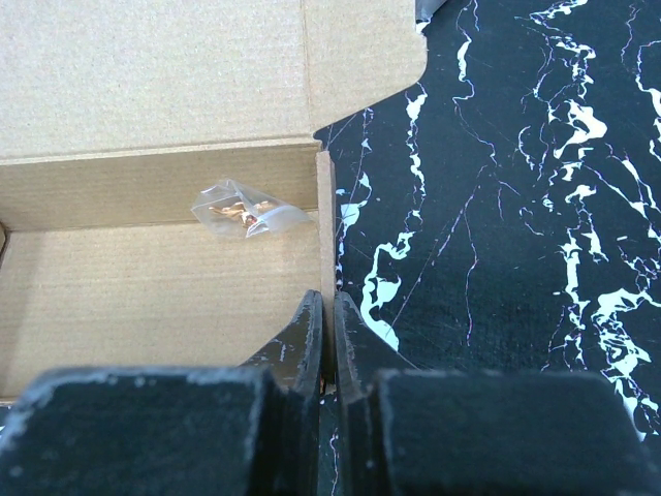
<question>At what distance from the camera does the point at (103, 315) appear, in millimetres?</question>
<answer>Roughly 197 millimetres.</answer>
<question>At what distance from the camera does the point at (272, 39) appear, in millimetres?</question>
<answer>Roughly 158 millimetres.</answer>
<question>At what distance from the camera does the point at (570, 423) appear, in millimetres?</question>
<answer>Roughly 32 millimetres.</answer>
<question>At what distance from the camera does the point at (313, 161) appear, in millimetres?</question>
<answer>Roughly 177 millimetres.</answer>
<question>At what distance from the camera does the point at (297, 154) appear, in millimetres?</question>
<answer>Roughly 173 millimetres.</answer>
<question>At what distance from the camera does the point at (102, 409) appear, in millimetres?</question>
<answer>Roughly 32 millimetres.</answer>
